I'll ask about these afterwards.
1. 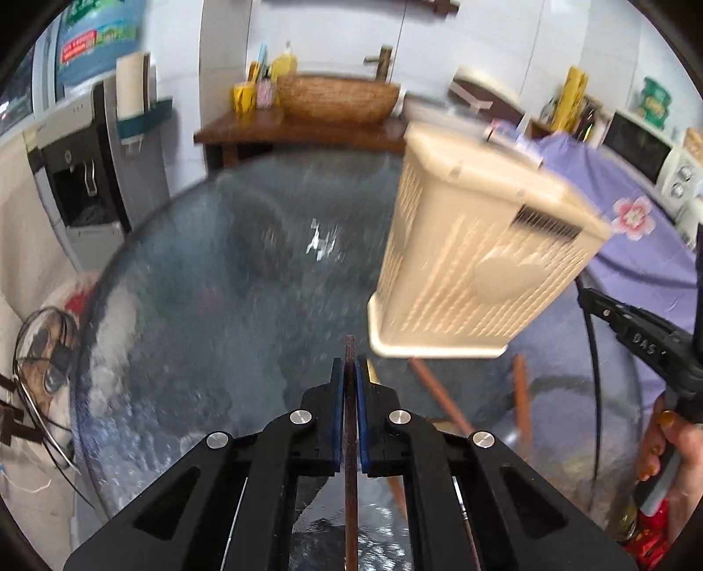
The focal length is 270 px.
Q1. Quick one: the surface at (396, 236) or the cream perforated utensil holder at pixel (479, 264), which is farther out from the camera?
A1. I think the surface at (396, 236).

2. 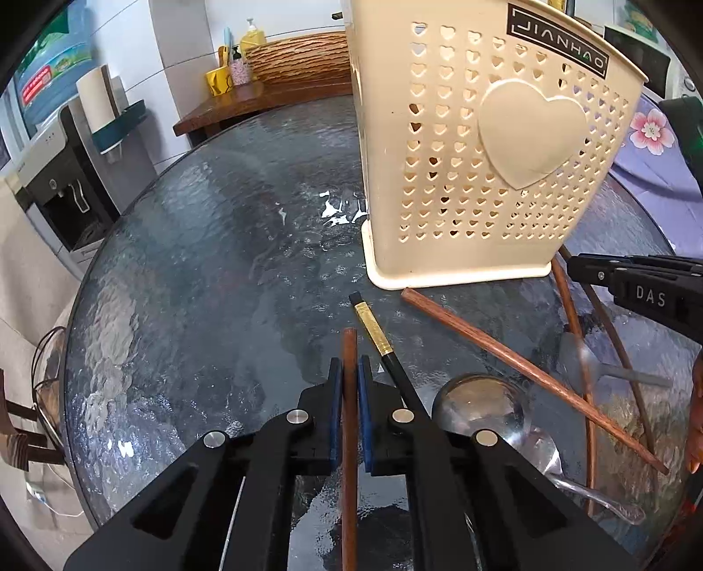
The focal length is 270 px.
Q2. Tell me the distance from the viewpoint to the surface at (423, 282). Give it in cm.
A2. About 15.2 centimetres from the camera.

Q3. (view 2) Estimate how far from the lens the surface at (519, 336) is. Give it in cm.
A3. Looks like 13.4 centimetres.

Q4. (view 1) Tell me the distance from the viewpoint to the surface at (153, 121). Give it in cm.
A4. Estimated at 43.6 centimetres.

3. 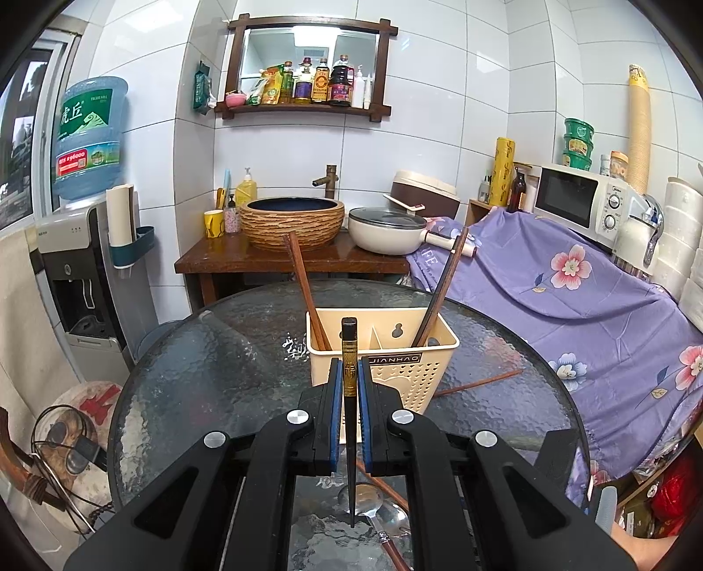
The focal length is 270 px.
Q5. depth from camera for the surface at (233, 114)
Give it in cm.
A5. It's roughly 92.8 centimetres from the lens.

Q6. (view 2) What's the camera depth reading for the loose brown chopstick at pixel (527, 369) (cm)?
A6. Roughly 11.6 centimetres.

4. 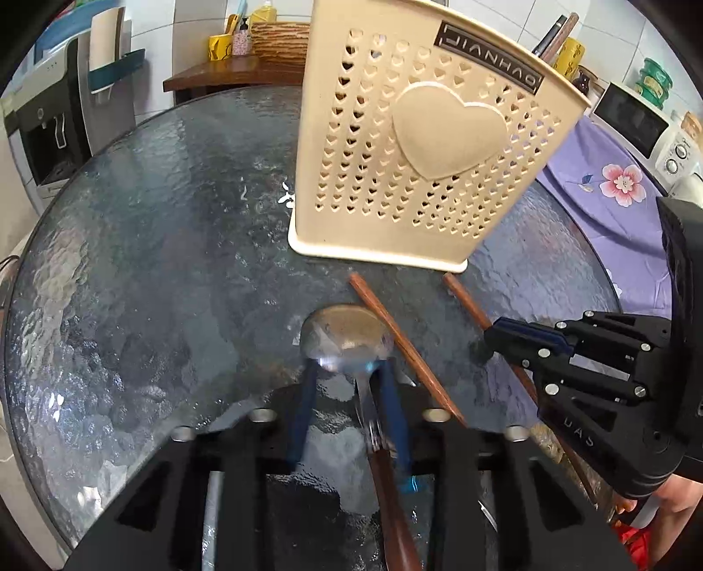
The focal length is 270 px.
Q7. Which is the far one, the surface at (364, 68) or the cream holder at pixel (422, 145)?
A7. I'd go with the cream holder at pixel (422, 145).

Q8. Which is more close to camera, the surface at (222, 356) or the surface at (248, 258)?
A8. It looks like the surface at (222, 356) is nearer.

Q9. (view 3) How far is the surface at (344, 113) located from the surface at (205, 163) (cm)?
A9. I get 64.9 centimetres.

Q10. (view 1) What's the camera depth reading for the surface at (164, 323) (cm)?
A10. Estimated at 20.1 centimetres.

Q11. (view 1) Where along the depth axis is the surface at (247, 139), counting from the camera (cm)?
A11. Roughly 60.8 centimetres from the viewpoint.

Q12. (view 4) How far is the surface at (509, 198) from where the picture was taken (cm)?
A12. Around 13.3 centimetres.

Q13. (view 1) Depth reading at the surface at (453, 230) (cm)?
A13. I'd estimate 11.9 centimetres.

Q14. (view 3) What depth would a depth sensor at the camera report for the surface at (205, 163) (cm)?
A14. It's about 92.7 centimetres away.

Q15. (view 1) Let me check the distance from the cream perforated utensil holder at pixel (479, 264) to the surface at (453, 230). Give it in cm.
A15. Best guess: 3.0 centimetres.

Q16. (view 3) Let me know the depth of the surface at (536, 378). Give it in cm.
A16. Its depth is about 41.3 centimetres.

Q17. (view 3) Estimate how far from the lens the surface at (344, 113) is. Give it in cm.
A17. Roughly 102.0 centimetres from the viewpoint.

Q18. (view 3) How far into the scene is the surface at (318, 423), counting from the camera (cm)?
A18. Looks like 7.7 centimetres.

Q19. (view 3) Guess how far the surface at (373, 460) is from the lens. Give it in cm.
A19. Close to 6.3 centimetres.

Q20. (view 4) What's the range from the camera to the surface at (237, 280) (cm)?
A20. Around 15.4 centimetres.

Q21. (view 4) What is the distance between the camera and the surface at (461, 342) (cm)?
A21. Roughly 16.3 centimetres.

